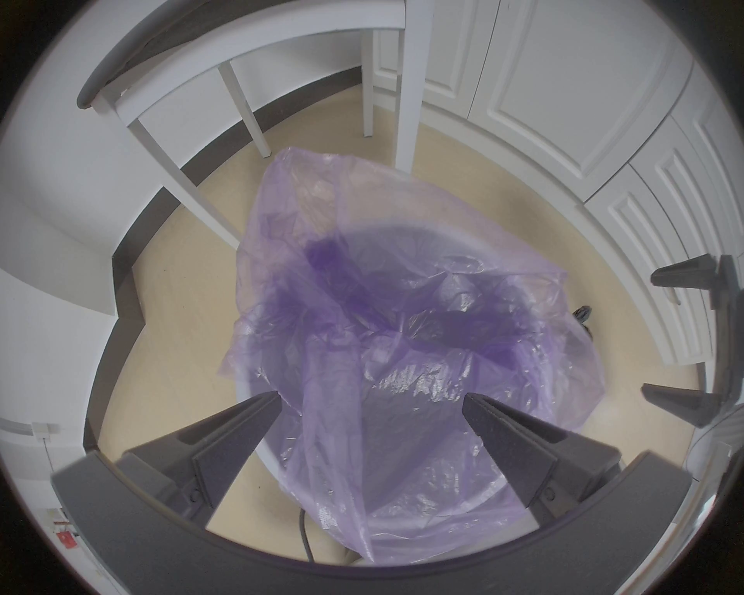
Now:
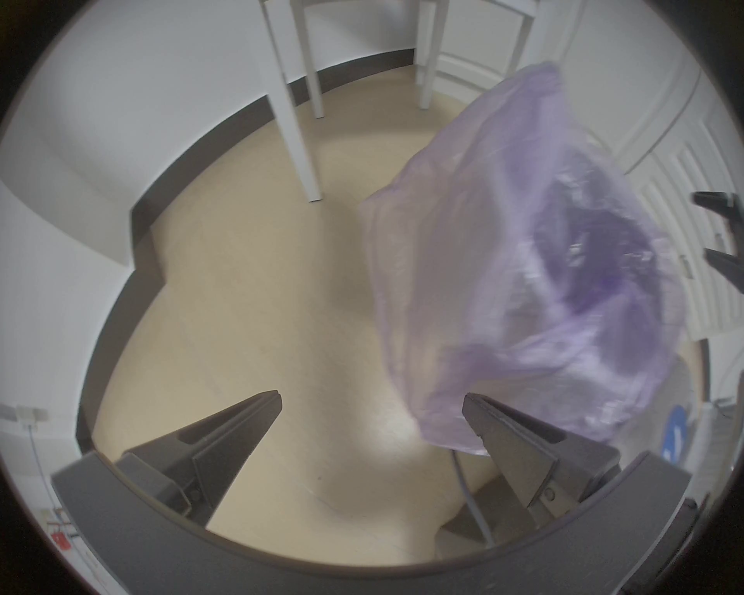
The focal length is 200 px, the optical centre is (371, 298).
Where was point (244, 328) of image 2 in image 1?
[200, 369]
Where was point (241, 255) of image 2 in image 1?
[196, 307]
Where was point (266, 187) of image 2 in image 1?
[215, 240]
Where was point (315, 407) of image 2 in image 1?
hidden
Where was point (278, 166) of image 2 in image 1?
[225, 217]
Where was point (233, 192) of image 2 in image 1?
[191, 243]
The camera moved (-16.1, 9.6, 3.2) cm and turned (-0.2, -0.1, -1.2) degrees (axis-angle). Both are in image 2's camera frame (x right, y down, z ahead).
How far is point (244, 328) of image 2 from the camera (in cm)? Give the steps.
In image 1: (200, 369)
Lens distortion: too large to triangulate
Depth by eye ~ 31.8 cm
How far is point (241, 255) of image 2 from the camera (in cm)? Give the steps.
In image 1: (196, 307)
Lens distortion: too large to triangulate
Depth by eye ~ 35.6 cm
